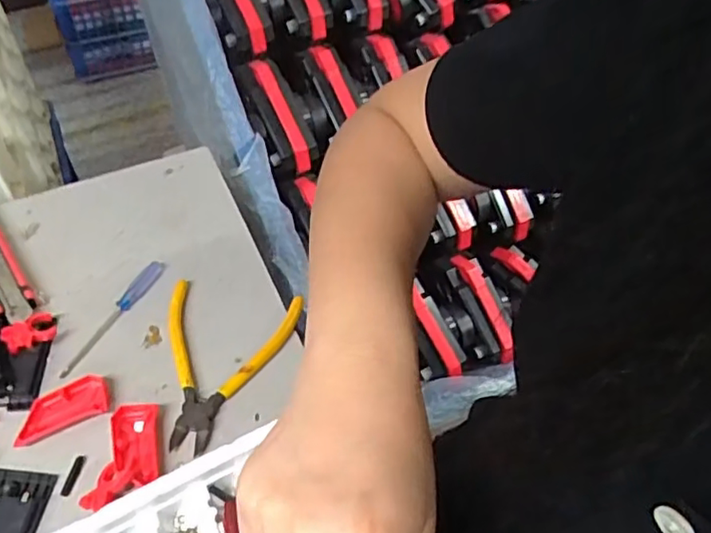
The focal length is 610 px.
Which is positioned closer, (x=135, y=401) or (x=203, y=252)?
(x=135, y=401)

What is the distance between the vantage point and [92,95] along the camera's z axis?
6.268 ft

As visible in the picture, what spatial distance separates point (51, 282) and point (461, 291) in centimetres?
45.8

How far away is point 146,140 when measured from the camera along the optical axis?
172.2 cm

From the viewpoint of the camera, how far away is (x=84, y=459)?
0.418m

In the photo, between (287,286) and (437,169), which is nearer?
(437,169)

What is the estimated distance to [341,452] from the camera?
236mm

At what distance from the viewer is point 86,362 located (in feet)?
1.532

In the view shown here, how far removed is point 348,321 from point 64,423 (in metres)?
0.271

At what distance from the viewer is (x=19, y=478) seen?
41.0cm

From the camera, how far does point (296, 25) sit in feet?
2.412

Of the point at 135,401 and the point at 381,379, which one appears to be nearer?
the point at 381,379

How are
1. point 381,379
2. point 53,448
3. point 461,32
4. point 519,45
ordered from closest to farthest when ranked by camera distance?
point 381,379 < point 519,45 < point 53,448 < point 461,32

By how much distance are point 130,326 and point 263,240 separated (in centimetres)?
18.1

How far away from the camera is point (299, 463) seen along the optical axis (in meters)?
0.235

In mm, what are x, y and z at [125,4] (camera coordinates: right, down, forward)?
(-693, -791, 1810)

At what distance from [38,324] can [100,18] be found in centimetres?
168.3

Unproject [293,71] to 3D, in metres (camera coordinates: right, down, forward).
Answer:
(-0.076, -0.239, 0.747)

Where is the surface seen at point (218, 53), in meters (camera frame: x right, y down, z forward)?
(-0.146, -0.226, 0.643)

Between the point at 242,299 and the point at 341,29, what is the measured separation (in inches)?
16.04

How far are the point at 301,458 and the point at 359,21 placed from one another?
2.141 ft

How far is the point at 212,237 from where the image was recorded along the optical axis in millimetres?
555

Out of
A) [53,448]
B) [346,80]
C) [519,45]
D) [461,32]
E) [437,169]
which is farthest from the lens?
[461,32]
